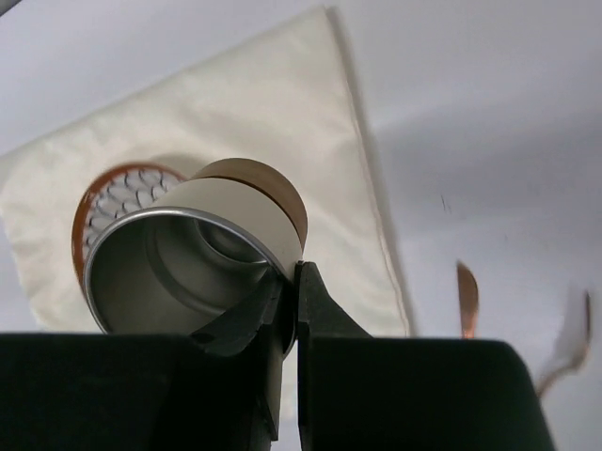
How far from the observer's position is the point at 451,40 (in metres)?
0.287

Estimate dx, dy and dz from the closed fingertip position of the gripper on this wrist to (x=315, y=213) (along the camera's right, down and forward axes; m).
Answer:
(0.011, -0.027, 0.192)

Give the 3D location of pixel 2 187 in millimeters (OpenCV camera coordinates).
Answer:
(-395, -46, 470)

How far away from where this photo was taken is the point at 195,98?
0.360m

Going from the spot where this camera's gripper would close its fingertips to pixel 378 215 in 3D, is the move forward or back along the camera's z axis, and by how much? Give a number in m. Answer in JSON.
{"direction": "forward", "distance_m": 0.175}

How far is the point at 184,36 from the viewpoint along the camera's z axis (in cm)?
36.0

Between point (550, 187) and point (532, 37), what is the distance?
112mm

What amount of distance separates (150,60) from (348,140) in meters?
0.226

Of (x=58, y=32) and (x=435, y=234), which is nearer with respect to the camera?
(x=435, y=234)

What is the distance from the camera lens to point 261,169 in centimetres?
15.6

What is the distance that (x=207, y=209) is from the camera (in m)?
0.119

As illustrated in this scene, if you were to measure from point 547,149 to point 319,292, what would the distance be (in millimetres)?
257

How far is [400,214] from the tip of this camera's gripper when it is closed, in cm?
19.1

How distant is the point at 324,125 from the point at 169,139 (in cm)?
16.2

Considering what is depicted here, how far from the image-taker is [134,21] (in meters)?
0.375

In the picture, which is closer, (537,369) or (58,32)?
(537,369)

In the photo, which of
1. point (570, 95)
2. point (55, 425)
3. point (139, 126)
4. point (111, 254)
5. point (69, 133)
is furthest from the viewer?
point (69, 133)

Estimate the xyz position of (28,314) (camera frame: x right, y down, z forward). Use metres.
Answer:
(-0.381, 0.124, 0.494)

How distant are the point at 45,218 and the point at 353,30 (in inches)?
16.63

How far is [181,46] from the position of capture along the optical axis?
1.188 ft

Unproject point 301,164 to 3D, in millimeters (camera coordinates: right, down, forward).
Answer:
(-7, -53, 338)

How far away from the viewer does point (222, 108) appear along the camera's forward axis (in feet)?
1.156

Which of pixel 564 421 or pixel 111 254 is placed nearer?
pixel 111 254

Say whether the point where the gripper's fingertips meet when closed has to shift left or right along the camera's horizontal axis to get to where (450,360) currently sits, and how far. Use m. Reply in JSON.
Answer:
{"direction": "right", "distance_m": 0.018}

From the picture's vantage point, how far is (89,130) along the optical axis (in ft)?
1.346

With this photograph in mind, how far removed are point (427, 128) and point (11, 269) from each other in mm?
551

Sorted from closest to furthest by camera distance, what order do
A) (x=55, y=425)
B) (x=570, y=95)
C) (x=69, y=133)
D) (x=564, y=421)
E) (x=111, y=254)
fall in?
(x=55, y=425)
(x=111, y=254)
(x=570, y=95)
(x=564, y=421)
(x=69, y=133)
